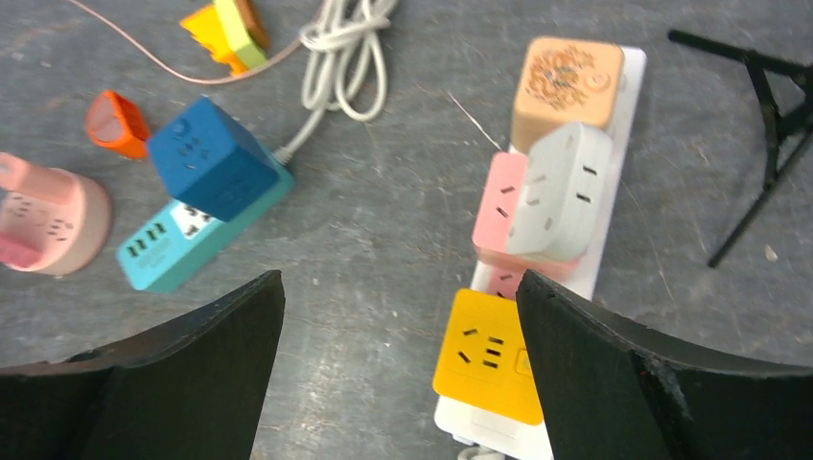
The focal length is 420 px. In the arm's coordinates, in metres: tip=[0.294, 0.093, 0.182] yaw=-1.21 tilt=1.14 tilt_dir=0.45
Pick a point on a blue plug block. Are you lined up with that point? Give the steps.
Blue plug block: at (219, 172)
Going straight down, the gripper lands at: (448, 308)
Error right in the picture ≈ -0.149 m
Error up in the picture ≈ 0.090 m
Picture right, in the arm's axes = (cos(yaw), sin(yaw)) = (cos(-1.21), sin(-1.21)) = (0.353, -0.936)
Picture up, in the arm's axes = (-sin(yaw), cos(yaw)) = (0.936, 0.353)
Move = error right · picture right + error up · picture up = -0.149 · (0.353, -0.936) + 0.090 · (0.936, 0.353) = (0.032, 0.171) m
Goal = tip + move = (0.294, 0.093) + (0.032, 0.171) = (0.326, 0.264) m
Length of the move = √(0.032² + 0.171²) = 0.174 m
Lined up (within 0.02 m)? 0.174 ≥ 0.02, so no
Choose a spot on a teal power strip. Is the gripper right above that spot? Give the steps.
Teal power strip: at (181, 239)
Going straight down, the gripper lands at: (448, 308)
Error right in the picture ≈ -0.218 m
Error up in the picture ≈ 0.059 m
Picture right, in the arm's axes = (cos(yaw), sin(yaw)) = (cos(-1.21), sin(-1.21)) = (0.353, -0.936)
Picture up, in the arm's axes = (-sin(yaw), cos(yaw)) = (0.936, 0.353)
Move = error right · picture right + error up · picture up = -0.218 · (0.353, -0.936) + 0.059 · (0.936, 0.353) = (-0.022, 0.225) m
Goal = tip + move = (0.294, 0.093) + (-0.022, 0.225) = (0.272, 0.318) m
Length of the move = √((-0.022)² + 0.225²) = 0.226 m
Lined up (within 0.02 m)? 0.226 ≥ 0.02, so no
